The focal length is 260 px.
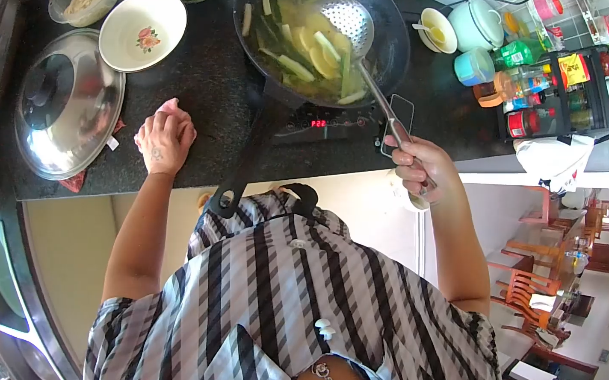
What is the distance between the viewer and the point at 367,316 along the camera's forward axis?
0.668 ft

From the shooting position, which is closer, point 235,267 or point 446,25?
point 235,267

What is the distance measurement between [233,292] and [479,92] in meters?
0.927

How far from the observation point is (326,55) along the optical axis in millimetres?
437

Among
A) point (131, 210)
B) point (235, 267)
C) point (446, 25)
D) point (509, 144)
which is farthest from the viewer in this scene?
point (509, 144)

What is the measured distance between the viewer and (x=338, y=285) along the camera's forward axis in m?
0.228

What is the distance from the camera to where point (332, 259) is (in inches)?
9.89

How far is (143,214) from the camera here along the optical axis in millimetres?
360

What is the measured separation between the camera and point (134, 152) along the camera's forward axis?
0.437 meters

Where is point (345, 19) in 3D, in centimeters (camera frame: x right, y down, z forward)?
(8.3, -33.9, 44.1)

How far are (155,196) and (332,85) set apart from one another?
1.203 feet

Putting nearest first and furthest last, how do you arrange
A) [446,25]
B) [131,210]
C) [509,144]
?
[131,210], [446,25], [509,144]

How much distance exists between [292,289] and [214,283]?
66mm

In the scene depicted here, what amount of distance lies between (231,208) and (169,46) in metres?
0.375

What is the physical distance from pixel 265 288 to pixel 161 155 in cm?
32.7

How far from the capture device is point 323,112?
0.502 metres

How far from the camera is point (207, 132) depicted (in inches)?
19.07

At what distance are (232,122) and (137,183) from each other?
23.0cm

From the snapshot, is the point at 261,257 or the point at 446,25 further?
the point at 446,25

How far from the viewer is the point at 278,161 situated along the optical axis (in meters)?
0.541

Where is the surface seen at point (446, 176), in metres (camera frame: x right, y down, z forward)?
(0.201, -0.015, 0.333)

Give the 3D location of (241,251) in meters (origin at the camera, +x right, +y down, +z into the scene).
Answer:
(-0.057, 0.057, 0.230)
